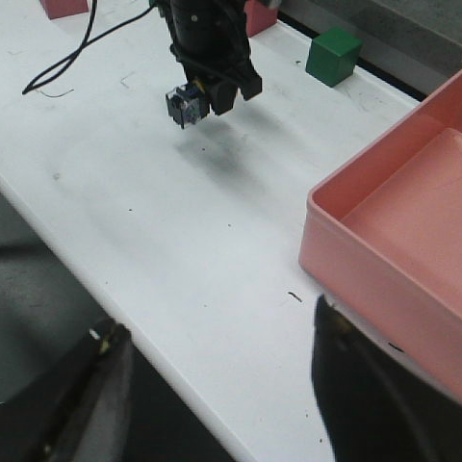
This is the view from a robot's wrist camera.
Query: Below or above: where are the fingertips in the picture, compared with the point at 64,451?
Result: In the picture, the fingertips are above the point at 64,451.
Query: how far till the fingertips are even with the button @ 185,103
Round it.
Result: Along the tool axis, the button @ 185,103 sits beyond the tool tip by 41 cm.
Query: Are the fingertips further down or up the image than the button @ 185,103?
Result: In the image, the fingertips appear further down.
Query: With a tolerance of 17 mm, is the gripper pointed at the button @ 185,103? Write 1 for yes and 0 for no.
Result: 0
